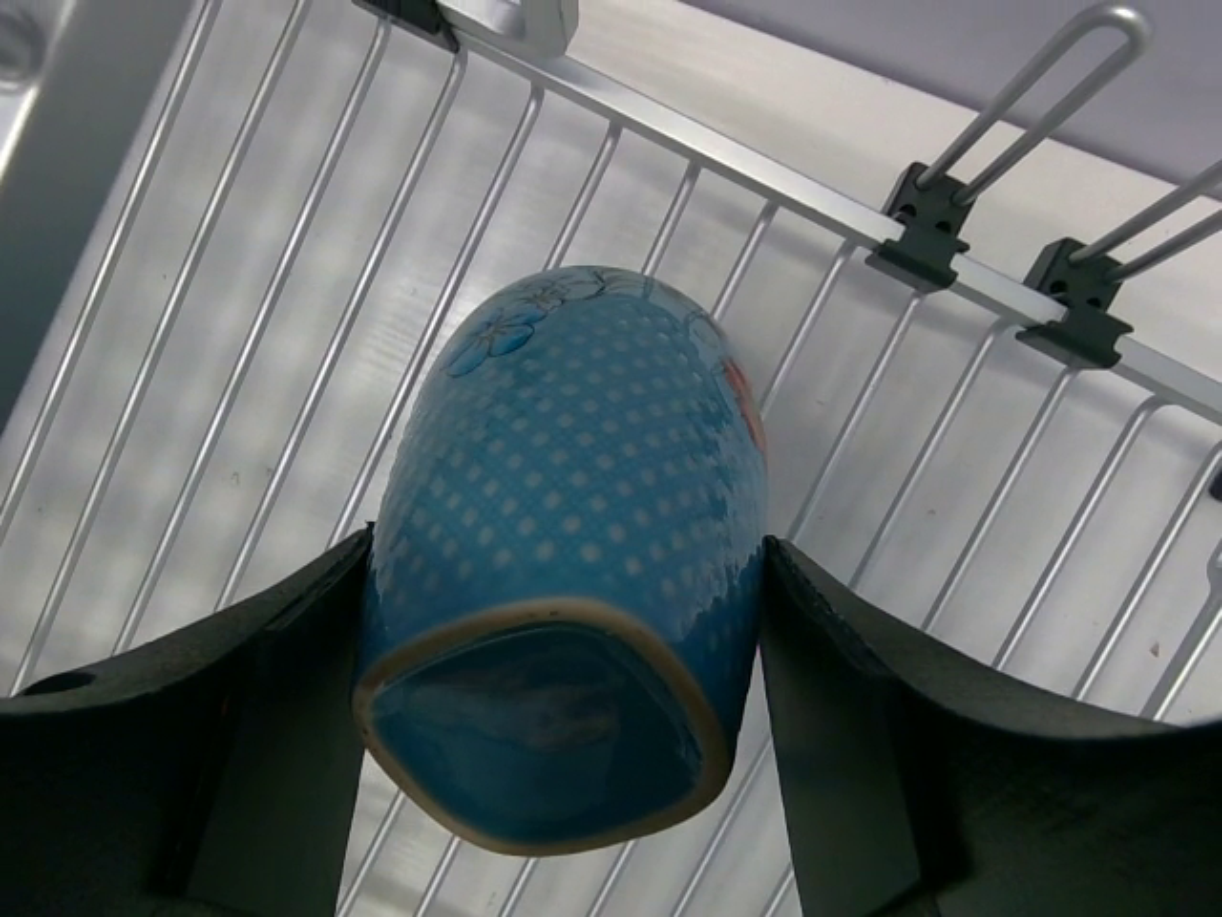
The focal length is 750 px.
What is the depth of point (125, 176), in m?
0.256
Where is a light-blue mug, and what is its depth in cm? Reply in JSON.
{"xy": [571, 537], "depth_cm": 9.7}
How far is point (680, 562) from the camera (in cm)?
10.3
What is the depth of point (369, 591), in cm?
11.2
